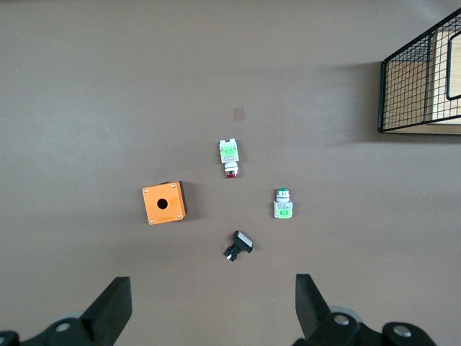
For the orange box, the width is 7.9 cm.
